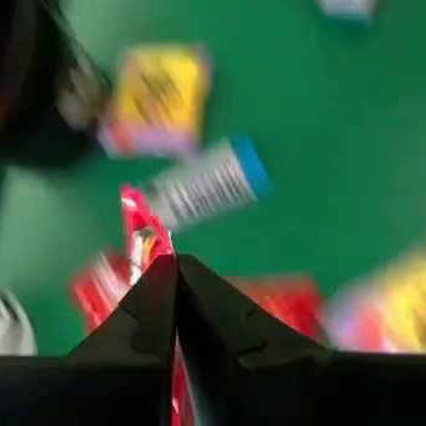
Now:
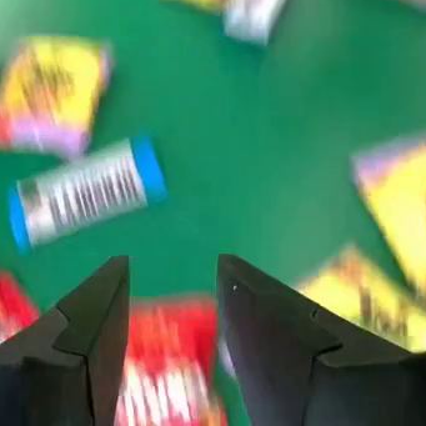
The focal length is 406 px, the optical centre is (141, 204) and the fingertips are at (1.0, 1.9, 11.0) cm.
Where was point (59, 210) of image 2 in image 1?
[177, 206]
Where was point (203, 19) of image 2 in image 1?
[300, 0]
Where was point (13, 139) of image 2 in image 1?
[132, 147]
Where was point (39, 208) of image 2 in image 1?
[160, 205]
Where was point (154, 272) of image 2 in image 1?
[262, 257]
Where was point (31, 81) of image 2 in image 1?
[141, 93]
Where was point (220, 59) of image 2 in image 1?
[320, 43]
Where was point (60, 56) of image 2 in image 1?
[164, 67]
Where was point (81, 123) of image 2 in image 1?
[189, 127]
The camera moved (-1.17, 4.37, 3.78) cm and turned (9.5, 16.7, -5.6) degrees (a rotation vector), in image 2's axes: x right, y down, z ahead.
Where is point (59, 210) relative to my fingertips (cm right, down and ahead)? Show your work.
Match in image 1: (177, 206)
Lens distortion: small
Without the rotation = (177, 206) rotated by (-9.5, -16.7, 5.6) degrees = (53, 273)
Parallax in y = 273 − 210 = 63 px
Pixels from centre = 273 − 204 = 69 px
Depth = (focal length × move down − pixels from centre × move ahead) ÷ parallax = (406 × 4.37 − 69 × 3.78) ÷ 63 = (1774.22 − 260.82) ÷ 63 = 1513.4 ÷ 63 = 24.0 cm
Right of the camera = (x − centre x) × depth ÷ focal length = (59 − 141) × 24.0 ÷ 406 = -4.8 cm
Down from the camera = (y − centre y) × depth ÷ focal length = (210 − 204) × 24.0 ÷ 406 = 0.4 cm
From the fingertips = (right, down, depth) − fingertips = (-4.8, 0.4, 24.0) − (1.0, 1.9, 11.0) = (-5.8, -1.5, 13.0) cm
Between the fingers? no
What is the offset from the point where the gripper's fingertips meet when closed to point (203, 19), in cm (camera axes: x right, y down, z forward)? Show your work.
Match in image 1: (300, 0)
Lens distortion: small
Without the rotation = (300, 0) rotated by (-9.5, -16.7, 5.6) degrees = (182, 98)
Parallax in y = 98 − 19 = 79 px
Pixels from centre = 98 − 204 = -106 px
Depth = (focal length × move down − pixels from centre × move ahead) ÷ parallax = (406 × 4.37 − (-106) × 3.78) ÷ 79 = (1774.22 − (-400.68)) ÷ 79 = 2174.9 ÷ 79 = 27.5 cm
Right of the camera = (x − centre x) × depth ÷ focal length = (203 − 141) × 27.5 ÷ 406 = 4.2 cm
Down from the camera = (y − centre y) × depth ÷ focal length = (19 − 204) × 27.5 ÷ 406 = -12.5 cm
From the fingertips = (right, down, depth) − fingertips = (4.2, -12.5, 27.5) − (1.0, 1.9, 11.0) = (3.2, -14.4, 16.5) cm
Between the fingers? no
